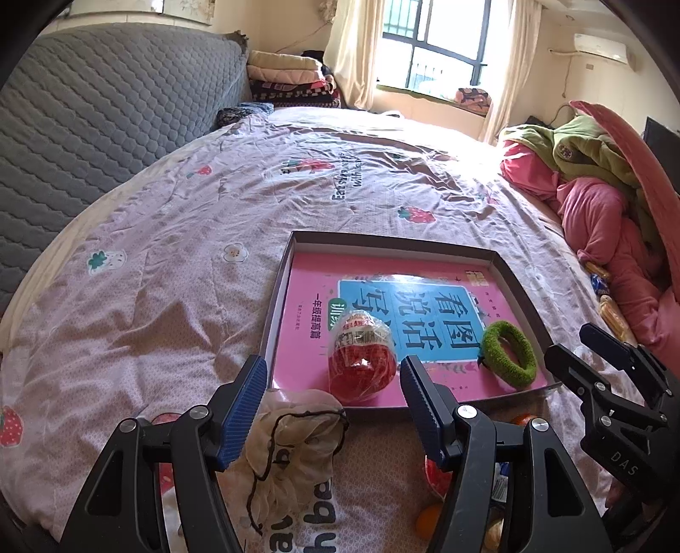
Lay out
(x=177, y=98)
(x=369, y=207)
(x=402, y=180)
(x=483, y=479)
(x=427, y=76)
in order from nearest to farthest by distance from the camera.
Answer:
(x=483, y=479) → (x=369, y=207) → (x=402, y=180) → (x=177, y=98) → (x=427, y=76)

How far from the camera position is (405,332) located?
0.258m

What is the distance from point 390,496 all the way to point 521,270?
0.397 m

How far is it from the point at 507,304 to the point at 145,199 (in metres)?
0.653

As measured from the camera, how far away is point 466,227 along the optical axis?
1.475 ft

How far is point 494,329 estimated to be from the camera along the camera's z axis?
0.240 meters

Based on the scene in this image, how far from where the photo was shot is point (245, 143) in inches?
24.35

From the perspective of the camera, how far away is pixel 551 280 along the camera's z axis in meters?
0.369

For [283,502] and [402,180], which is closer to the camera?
[283,502]

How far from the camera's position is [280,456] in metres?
0.139

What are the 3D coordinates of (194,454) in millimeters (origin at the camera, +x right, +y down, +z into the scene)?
(-38, 43, 53)

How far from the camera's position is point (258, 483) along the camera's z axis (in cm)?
11.7

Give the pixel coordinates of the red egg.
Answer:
(361, 361)

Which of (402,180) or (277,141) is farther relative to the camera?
(277,141)

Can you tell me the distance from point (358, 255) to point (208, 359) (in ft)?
0.740

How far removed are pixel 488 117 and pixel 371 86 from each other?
4.404 feet

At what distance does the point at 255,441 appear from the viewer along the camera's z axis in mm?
119

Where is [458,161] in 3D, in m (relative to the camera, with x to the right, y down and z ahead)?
(0.410, -0.437, 0.730)
